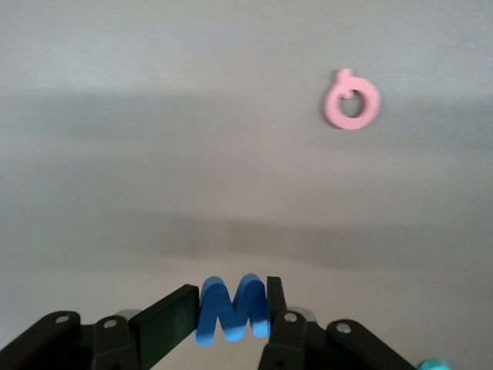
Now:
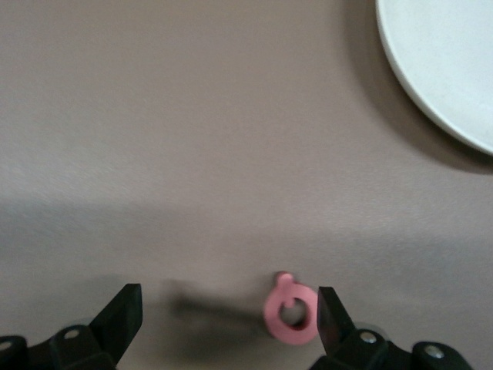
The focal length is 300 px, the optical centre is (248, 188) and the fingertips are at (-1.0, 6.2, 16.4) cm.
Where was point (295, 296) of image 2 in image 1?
[354, 88]
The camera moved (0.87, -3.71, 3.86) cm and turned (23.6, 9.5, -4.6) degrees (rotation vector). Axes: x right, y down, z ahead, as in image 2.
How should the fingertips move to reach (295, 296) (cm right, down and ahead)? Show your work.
Same point in image 1: (354, 88)
Lens distortion: small
Corrected for the turn = (354, 88) rotated by (-23.6, -9.5, 4.6) degrees = (299, 223)
Parallax in y = 223 - 296 = -73 px
Pixels from centre = 223 - 188 = 35 px
Depth = (focal length * move down - pixels from centre * move ahead) / parallax = (300 * (-3.71) - 35 * 3.86) / (-73) = (-1113 - 135.1) / (-73) = -1248.1 / (-73) = 17.1 cm
Right of the camera = (x - centre x) * depth / focal length = (295 - 248) * 17.1 / 300 = 2.7 cm
Down from the camera = (y - centre y) * depth / focal length = (296 - 188) * 17.1 / 300 = 6.2 cm
From the fingertips = (right, down, depth) - fingertips = (2.7, 6.2, 17.1) - (-1.0, 6.2, 16.4) = (3.7, 0.0, 0.7) cm
Would closing now pinch that exact spot? maybe
